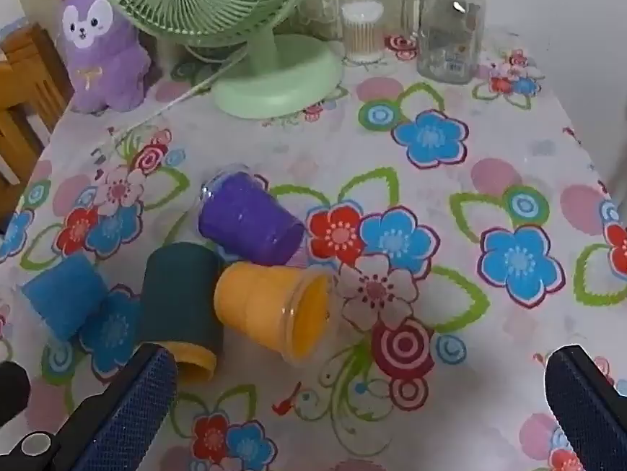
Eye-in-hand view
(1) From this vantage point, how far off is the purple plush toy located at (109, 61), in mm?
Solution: 499 mm.
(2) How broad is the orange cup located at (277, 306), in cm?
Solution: 5.8 cm.
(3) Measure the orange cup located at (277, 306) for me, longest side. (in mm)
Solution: 89 mm.
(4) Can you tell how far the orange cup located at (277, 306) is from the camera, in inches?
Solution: 11.5 in.
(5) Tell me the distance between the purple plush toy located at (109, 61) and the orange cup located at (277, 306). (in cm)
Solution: 44.1 cm.
